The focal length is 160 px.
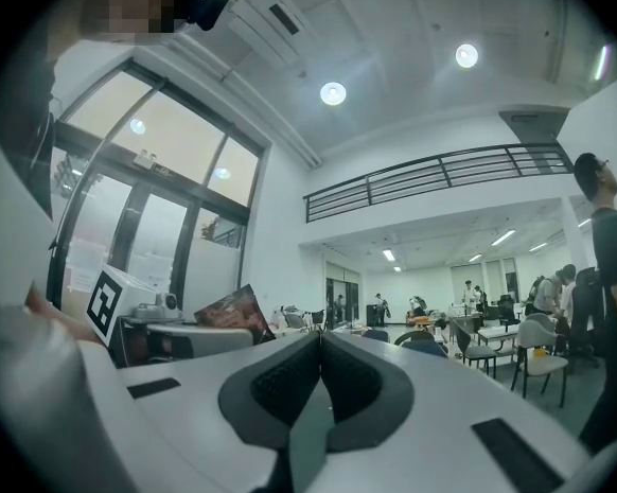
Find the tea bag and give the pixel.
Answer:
(233, 310)

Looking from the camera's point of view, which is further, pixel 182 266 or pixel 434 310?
pixel 434 310

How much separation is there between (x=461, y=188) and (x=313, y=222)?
2.919 m

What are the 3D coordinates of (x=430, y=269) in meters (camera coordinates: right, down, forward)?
(5.109, 0.960, 5.590)

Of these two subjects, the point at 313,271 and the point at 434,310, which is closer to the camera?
the point at 313,271

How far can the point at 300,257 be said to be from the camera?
11.818 ft

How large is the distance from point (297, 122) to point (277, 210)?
2.261m

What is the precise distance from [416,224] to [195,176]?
149.12 inches

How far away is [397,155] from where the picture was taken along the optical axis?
294.7 centimetres

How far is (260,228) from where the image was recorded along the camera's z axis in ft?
9.240

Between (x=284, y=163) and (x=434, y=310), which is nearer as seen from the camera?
(x=284, y=163)

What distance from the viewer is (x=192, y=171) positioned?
225.0cm

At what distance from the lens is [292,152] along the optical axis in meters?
3.929

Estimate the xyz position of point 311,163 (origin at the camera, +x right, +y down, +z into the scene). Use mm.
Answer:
(53, -2341, 4252)

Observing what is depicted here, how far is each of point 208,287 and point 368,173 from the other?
12.400 ft

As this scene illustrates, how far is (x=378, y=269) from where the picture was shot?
21.389 feet

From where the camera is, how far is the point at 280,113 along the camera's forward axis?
311.6cm

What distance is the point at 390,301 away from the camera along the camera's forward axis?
5717 mm
